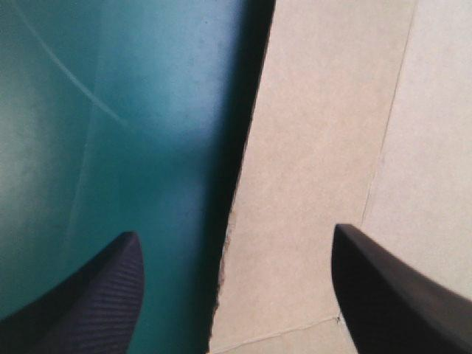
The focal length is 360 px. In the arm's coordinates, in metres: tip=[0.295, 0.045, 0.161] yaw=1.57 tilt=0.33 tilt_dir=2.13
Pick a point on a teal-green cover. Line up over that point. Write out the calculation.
Teal-green cover: at (111, 147)
Spot straight below the gripper: (192, 190)
Error right in the image ≈ -0.039 m
Error up in the image ≈ 0.026 m
Image right, in the arm's axes = (cos(yaw), sin(yaw)) = (cos(1.57), sin(1.57)) = (0.001, 1.000)
Image up, in the arm's axes = (-sin(yaw), cos(yaw)) = (-1.000, 0.001)
Move = error right · image right + error up · image up = -0.039 · (0.001, 1.000) + 0.026 · (-1.000, 0.001) = (-0.026, -0.039) m
Goal = tip + move = (0.295, 0.045) + (-0.026, -0.039) = (0.269, 0.006) m
Distance to move = √((-0.026)² + (-0.039)²) = 0.047 m
Lined up to begin with (within 0.02 m)? 0.047 ≥ 0.02, so no
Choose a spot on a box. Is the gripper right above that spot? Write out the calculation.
Box: at (317, 185)
Spot straight below the gripper: (192, 190)
Error right in the image ≈ 0.071 m
Error up in the image ≈ -0.002 m
Image right, in the arm's axes = (cos(yaw), sin(yaw)) = (cos(1.57), sin(1.57)) = (0.001, 1.000)
Image up, in the arm's axes = (-sin(yaw), cos(yaw)) = (-1.000, 0.001)
Move = error right · image right + error up · image up = 0.071 · (0.001, 1.000) + (-0.002) · (-1.000, 0.001) = (0.002, 0.071) m
Goal = tip + move = (0.295, 0.045) + (0.002, 0.071) = (0.297, 0.116) m
Distance to move = √(0.002² + 0.071²) = 0.071 m
Lined up (within 0.02 m)? 0.071 ≥ 0.02, so no
